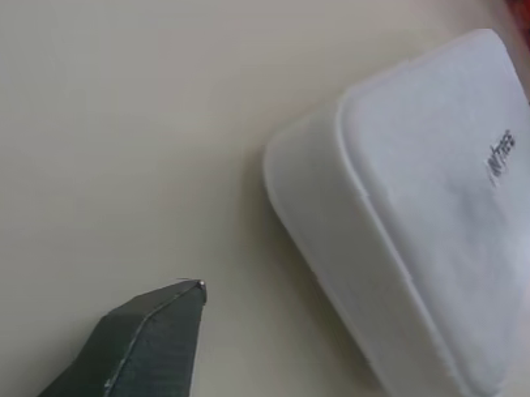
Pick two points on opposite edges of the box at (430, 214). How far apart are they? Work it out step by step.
Physical size ≈ 7.7 cm
Opposite edges: (367, 80), (506, 376)
Size in the image = √((506 − 367)² + (376 − 80)²) = 327 px
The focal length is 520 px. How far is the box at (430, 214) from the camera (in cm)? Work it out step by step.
Depth = focal length × physical size ÷ size in the image = 520 × 7.7 ÷ 327 = 12.2 cm
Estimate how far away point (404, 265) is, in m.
0.105
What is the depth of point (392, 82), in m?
0.120
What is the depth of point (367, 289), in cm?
10.9
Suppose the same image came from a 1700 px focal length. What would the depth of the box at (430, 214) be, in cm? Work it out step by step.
Depth = focal length × physical size ÷ size in the image = 1700 × 7.7 ÷ 327 = 40.0 cm
